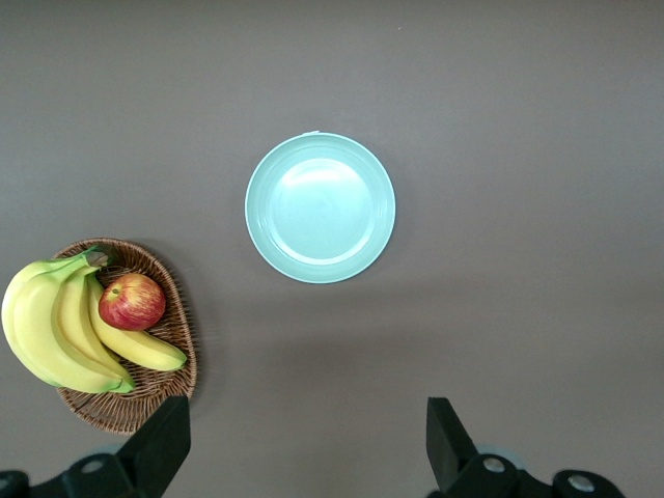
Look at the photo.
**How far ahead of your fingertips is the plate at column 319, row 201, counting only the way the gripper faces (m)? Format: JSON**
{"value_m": 0.391}

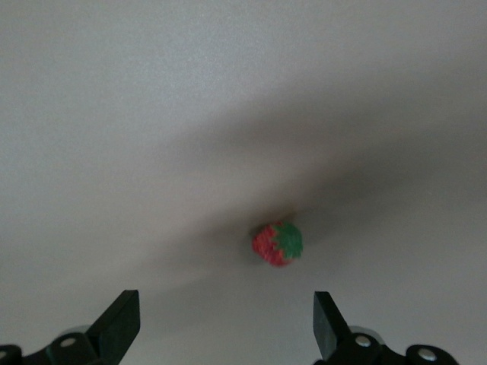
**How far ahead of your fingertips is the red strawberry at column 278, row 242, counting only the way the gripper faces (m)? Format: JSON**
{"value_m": 0.039}

